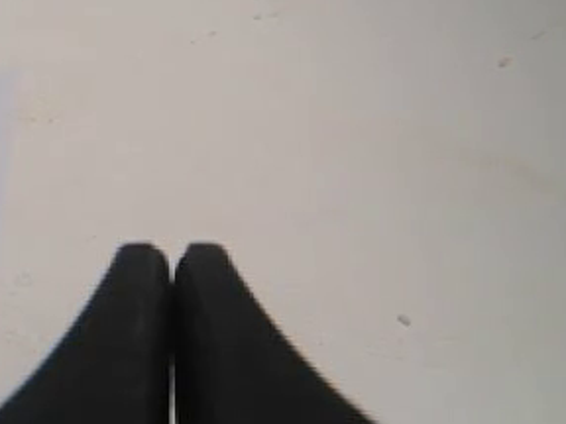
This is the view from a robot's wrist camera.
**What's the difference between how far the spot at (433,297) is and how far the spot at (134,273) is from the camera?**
about 25.9 centimetres

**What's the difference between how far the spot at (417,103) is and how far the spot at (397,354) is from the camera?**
about 11.2 centimetres

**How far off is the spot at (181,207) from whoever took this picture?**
about 39.8 centimetres

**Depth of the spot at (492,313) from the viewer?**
about 36.2 centimetres

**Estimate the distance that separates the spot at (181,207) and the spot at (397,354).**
about 10.7 centimetres

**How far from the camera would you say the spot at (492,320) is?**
about 36.0 centimetres

